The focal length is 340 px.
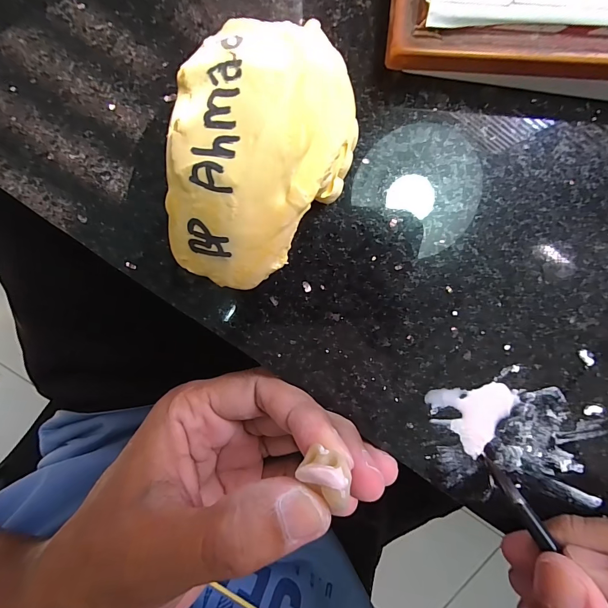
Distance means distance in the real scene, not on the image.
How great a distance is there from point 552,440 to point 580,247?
69mm

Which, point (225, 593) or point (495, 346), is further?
point (225, 593)

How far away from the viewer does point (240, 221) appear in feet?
0.28

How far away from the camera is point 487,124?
0.355ft

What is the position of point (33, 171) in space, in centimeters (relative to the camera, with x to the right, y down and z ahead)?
(-8.8, -4.3, 11.1)

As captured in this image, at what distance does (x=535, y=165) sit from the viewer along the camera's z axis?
110mm

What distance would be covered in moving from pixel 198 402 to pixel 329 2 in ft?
0.46

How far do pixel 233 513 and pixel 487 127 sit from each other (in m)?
0.14

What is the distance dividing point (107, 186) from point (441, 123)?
0.358 ft

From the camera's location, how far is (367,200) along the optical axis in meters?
0.11

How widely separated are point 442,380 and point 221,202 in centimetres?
9.5

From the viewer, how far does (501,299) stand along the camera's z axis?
117mm

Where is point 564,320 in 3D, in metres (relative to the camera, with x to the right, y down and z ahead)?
(0.089, 0.006, 0.117)

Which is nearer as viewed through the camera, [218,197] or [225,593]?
[218,197]

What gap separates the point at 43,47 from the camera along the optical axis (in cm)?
10.5

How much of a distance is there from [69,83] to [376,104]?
0.316 feet

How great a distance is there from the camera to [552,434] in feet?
0.41

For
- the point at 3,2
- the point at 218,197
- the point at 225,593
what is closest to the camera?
the point at 218,197

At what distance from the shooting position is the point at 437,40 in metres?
0.09

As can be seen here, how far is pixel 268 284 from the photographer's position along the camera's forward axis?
11.7 centimetres

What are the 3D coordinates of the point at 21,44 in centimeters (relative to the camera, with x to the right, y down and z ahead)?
(-8.7, -8.0, 10.5)

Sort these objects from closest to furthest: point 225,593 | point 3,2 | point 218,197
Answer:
point 218,197, point 3,2, point 225,593

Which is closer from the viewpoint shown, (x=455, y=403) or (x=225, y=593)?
(x=455, y=403)
